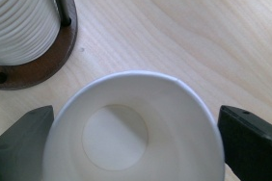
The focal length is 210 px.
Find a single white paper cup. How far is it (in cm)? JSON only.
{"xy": [130, 157], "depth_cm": 16.9}
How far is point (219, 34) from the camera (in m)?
0.187
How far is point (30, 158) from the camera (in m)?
0.070
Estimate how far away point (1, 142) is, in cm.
6.3
